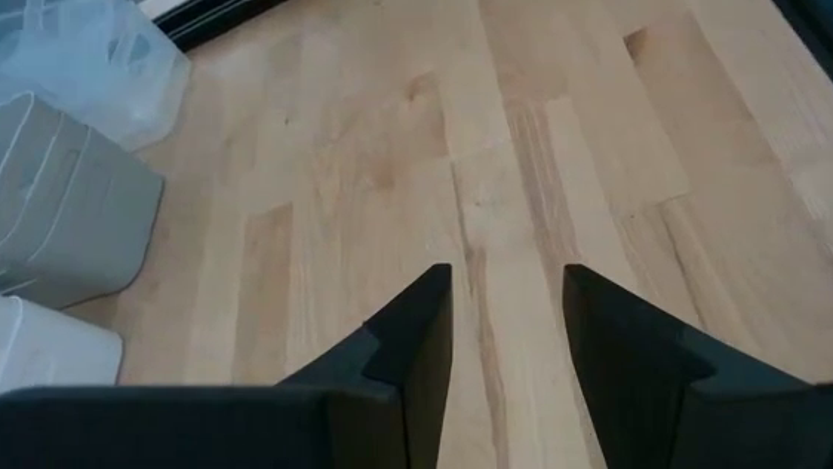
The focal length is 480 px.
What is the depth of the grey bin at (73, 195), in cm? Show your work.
Real size ~ 15.8 cm
Edges: (74, 120), (74, 302)
Size in the image = 302 - 120 = 182 px
Distance from the camera = focal length * real size / size in the image = 480 * 15.8 / 182 = 41.7 cm
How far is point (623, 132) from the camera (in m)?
0.308
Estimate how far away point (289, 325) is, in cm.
34.3
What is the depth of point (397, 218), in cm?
34.7
